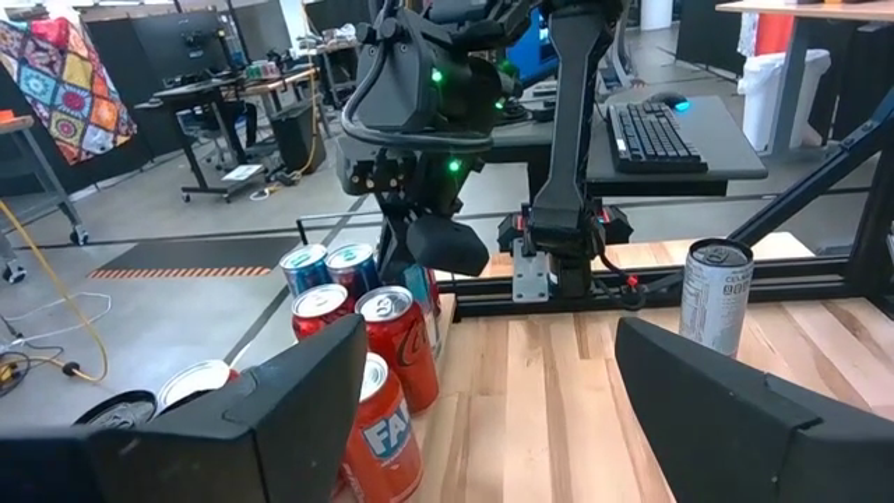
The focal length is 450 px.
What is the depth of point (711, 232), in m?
2.384
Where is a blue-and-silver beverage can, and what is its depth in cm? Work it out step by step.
Pixel: (302, 264)
Opposite edges: (286, 276), (325, 261)
Apparent size = √((325 − 286)² + (276 − 261)²) = 42 px
Actual size ≈ 4.5 cm
Distance = focal length × actual size / apparent size = 450 × 4.5 / 42 = 48.2 cm
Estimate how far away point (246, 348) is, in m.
2.119
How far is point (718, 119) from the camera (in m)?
1.052
